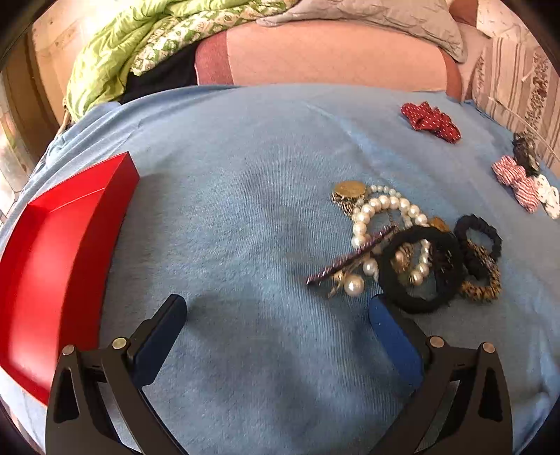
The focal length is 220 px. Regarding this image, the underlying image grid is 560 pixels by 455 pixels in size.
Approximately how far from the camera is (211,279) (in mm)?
123

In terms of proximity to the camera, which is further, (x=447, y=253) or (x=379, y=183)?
(x=379, y=183)

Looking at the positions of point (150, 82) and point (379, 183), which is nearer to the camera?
point (379, 183)

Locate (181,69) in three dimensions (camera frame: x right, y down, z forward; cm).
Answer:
(-26.7, -45.3, 41.9)

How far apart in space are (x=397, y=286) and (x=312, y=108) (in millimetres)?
279

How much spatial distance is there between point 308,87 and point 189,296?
0.430 meters

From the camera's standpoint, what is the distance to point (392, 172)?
0.178 metres

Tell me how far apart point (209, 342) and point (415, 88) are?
702 mm

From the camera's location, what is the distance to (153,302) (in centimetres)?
11.3

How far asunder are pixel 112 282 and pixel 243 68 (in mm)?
520

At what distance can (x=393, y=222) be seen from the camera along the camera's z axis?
142 millimetres

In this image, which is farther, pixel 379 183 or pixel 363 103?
pixel 363 103

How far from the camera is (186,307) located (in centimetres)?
10.6

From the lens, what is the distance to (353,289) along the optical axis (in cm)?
10.7

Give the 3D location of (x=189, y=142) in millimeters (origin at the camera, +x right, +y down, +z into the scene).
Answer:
(-110, -114, 234)

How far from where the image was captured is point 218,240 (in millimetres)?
141

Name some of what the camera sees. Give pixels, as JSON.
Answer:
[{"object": "red box", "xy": [52, 263]}]

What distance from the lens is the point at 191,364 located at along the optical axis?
0.090 metres
